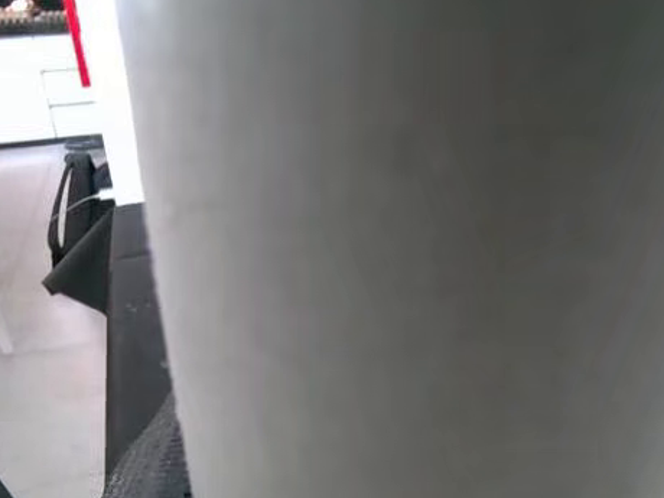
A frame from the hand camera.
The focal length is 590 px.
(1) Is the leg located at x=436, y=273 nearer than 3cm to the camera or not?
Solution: No.
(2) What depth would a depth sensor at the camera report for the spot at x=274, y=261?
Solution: The camera is 4.5cm from the spot at x=274, y=261.
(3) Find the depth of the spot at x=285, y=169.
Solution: 4.4cm or so.
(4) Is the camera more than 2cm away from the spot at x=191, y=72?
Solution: Yes.
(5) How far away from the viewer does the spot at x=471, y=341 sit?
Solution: I'd estimate 4.4cm.
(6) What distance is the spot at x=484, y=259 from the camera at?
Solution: Roughly 4.3cm from the viewpoint.
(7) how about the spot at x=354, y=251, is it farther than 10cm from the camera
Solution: No.
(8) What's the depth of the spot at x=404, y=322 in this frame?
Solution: About 4.4cm from the camera.
